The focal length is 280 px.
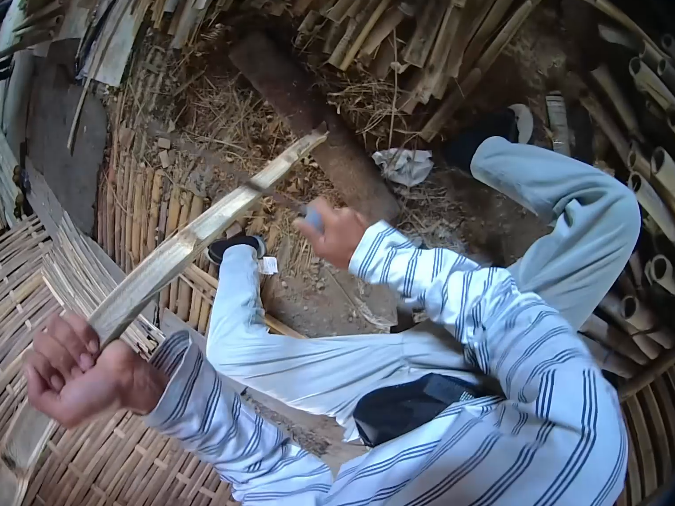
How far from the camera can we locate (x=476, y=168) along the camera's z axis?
48.5cm

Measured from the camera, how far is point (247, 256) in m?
0.794

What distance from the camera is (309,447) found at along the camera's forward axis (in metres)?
1.399

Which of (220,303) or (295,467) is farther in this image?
(220,303)

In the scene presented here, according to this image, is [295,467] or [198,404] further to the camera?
[295,467]

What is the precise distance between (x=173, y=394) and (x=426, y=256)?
36.9cm

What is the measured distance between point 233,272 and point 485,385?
2.173ft

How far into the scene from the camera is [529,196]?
36.0 cm

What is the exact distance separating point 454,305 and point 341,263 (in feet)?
0.566

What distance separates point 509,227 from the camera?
664 millimetres

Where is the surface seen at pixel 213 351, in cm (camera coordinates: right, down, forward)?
(-26.5, 21.4, 52.4)

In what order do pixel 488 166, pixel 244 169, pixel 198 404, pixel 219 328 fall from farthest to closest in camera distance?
pixel 244 169
pixel 219 328
pixel 488 166
pixel 198 404

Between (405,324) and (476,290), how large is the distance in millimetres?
275

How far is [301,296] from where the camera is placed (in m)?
0.970

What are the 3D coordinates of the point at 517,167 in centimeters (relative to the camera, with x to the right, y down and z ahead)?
(31.1, -14.5, 38.2)

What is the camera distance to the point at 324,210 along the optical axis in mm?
387

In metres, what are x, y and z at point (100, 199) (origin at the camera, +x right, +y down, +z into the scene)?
(-1.186, -0.277, 0.981)

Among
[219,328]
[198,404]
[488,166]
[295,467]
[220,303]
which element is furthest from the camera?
[220,303]

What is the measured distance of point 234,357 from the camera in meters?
0.506

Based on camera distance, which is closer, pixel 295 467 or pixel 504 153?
pixel 295 467

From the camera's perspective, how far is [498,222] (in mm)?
666

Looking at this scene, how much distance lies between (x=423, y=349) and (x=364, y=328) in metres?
0.536

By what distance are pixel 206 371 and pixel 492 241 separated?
0.753m
